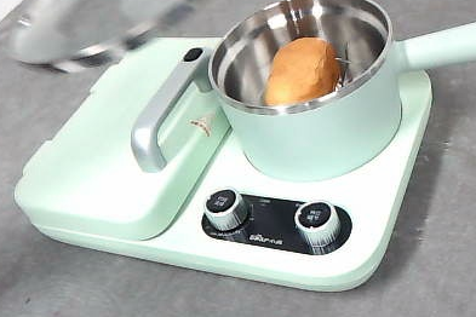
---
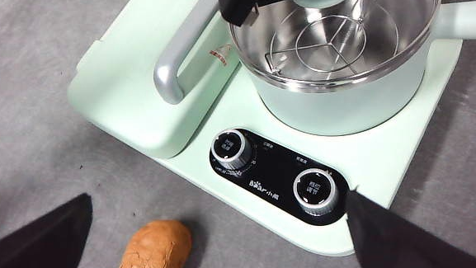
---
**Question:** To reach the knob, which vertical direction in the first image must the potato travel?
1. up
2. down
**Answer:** 2. down

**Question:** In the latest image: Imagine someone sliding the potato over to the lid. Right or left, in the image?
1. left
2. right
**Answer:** 2. right

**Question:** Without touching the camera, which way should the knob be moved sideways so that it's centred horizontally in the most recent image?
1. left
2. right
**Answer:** 1. left

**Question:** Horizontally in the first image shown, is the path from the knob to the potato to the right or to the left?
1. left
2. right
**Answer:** 2. right

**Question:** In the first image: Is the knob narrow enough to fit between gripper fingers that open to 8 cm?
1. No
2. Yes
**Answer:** 2. Yes

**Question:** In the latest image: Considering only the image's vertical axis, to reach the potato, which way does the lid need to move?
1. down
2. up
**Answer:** 1. down

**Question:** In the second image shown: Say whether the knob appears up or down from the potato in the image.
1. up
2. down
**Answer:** 1. up

